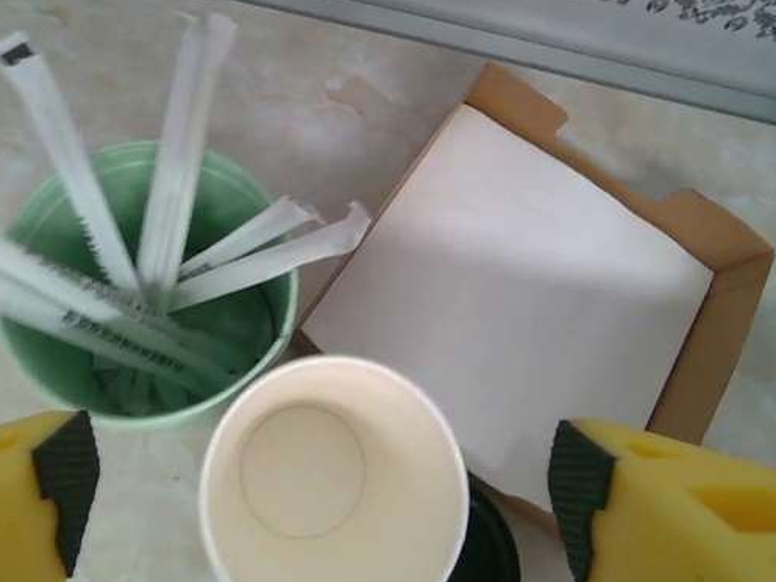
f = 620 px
The hand-frame displacement from the fingertips to the takeout coffee cup at 334,467 is 0.6 centimetres right, 16.9 centimetres down and 14.9 centimetres forward.
The lateral move that lines the hand up with the black lid at 487,553 is 8.5 centimetres right.
The forward distance from the fingertips along the approach axis to the black lid at 487,553 is 13.8 centimetres.
In the eye-in-hand camera, the up/down gap between the gripper's aim and the black lid at 487,553 is 21.9 centimetres down.
